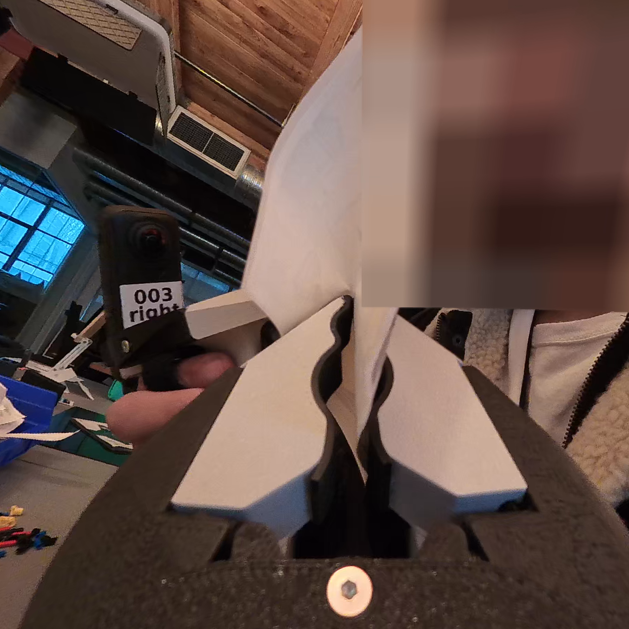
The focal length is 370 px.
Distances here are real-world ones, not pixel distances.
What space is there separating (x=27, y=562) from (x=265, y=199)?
44.8 centimetres

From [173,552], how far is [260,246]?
0.094 meters

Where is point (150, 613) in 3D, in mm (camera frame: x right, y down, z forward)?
(-20, 38, 49)

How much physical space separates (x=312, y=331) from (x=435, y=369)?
37mm

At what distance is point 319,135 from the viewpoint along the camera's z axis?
121mm

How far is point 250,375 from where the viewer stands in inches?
3.71

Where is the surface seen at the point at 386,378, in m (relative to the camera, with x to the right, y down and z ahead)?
(0.019, 0.017, 0.095)

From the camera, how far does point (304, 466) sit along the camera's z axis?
6.9cm

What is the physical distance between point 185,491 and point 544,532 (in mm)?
61

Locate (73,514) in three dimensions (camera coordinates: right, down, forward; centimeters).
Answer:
(-29.5, 25.2, 49.7)

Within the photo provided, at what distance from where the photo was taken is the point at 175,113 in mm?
3504

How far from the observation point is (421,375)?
89mm

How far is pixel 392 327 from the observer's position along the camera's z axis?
10.3 cm

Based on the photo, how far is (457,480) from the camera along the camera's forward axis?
0.210 ft

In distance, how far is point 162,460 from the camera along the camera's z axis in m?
0.074

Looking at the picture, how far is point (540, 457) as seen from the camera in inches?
2.60

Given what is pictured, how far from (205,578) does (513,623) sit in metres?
0.041

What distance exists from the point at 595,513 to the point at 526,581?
0.021m
